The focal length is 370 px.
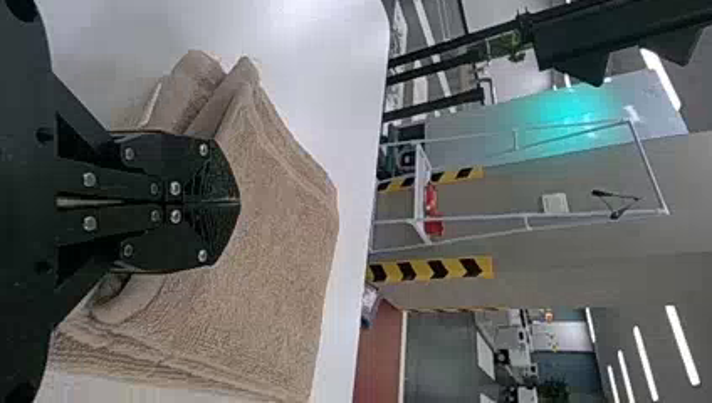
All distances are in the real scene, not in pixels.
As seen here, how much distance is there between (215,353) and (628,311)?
8788 mm

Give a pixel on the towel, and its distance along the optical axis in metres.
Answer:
(269, 277), 0.256 metres

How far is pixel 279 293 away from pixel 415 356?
3.28 m

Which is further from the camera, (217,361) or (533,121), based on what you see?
(533,121)

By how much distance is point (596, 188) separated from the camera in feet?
6.40

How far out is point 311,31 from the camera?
1.428 ft

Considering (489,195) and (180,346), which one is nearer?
(180,346)

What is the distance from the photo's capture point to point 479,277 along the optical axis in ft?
6.88

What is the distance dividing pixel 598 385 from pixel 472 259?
11.66m

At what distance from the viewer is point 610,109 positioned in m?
2.19

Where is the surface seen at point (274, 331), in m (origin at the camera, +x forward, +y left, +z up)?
(0.250, 0.060, -0.091)

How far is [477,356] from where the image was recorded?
5947mm

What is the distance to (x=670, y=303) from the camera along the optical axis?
213.9 centimetres

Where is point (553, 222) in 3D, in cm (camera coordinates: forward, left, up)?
(197.3, -104.3, -12.2)

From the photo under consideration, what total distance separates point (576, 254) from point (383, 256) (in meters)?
1.05

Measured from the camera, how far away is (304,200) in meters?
0.30

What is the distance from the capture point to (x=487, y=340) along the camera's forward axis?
23.134 ft

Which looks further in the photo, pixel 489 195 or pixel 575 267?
pixel 489 195
